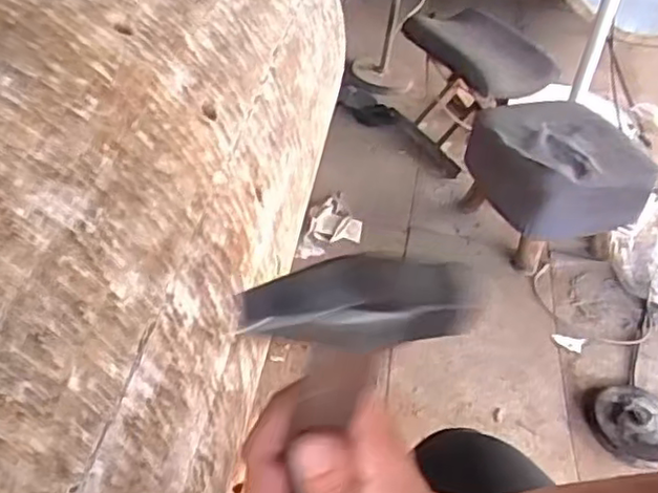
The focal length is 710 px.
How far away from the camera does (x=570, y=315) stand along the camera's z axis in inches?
51.99

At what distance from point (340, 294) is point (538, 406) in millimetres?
1014

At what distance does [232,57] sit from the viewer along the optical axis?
65.6 cm

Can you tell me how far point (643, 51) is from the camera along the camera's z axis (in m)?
2.02

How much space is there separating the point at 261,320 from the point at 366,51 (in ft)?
6.49

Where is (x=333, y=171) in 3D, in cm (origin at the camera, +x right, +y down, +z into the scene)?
(0.9, -16.4, 153.6)

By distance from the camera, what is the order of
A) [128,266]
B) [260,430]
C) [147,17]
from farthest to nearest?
[147,17], [128,266], [260,430]

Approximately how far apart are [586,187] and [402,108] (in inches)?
28.74

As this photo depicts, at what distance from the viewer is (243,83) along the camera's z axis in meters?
0.66

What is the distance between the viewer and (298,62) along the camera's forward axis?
2.624ft

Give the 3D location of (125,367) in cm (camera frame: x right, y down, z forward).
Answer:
(-11.9, 7.0, 42.2)

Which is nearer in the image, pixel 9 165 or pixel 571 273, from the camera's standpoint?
pixel 9 165

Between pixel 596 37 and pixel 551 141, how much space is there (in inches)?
20.14

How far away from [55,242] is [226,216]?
7.02 inches

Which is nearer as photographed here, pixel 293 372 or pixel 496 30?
pixel 293 372

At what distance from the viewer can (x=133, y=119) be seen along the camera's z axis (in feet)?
1.67

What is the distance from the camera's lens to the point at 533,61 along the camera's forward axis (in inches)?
60.65

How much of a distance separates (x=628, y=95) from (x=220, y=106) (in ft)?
5.33

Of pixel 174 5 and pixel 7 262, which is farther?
pixel 174 5

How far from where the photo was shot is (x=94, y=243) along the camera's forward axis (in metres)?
0.43

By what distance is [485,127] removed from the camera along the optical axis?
1.41m

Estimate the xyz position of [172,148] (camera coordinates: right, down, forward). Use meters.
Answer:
(-0.116, -0.073, 0.530)

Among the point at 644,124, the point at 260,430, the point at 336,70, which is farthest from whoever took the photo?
the point at 644,124
